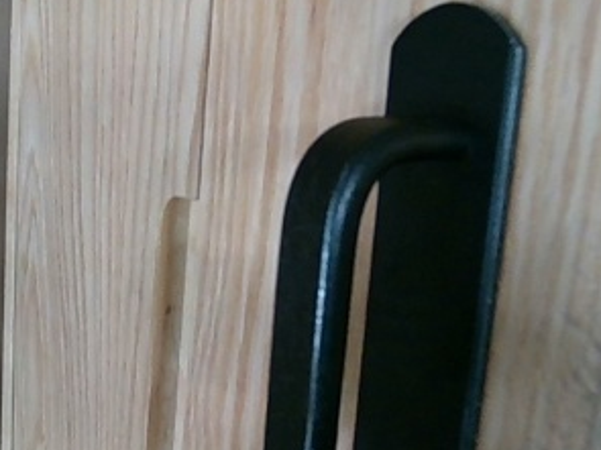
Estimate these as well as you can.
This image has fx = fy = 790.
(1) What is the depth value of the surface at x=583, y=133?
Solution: I'd say 5.3 in.
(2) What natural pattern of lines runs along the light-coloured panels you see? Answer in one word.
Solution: Grain
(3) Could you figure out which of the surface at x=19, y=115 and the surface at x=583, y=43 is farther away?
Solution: the surface at x=19, y=115
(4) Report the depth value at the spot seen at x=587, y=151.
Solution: Depth: 5.3 in.
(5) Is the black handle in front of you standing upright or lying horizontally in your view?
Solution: The black handle is upright in the view.
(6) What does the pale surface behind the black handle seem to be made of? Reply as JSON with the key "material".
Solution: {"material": "wood"}
